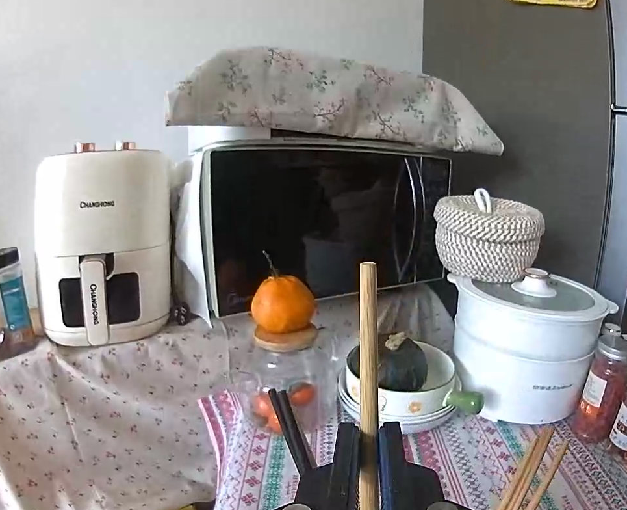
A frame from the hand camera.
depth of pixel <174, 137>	79.8 cm
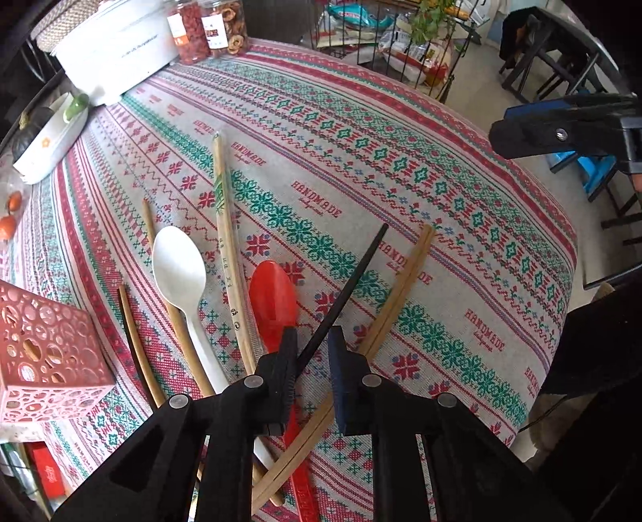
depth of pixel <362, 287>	14.1 cm
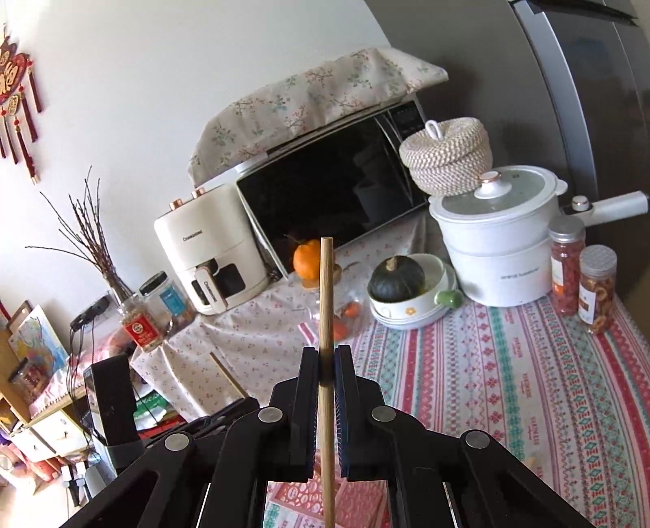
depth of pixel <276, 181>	60.6 cm
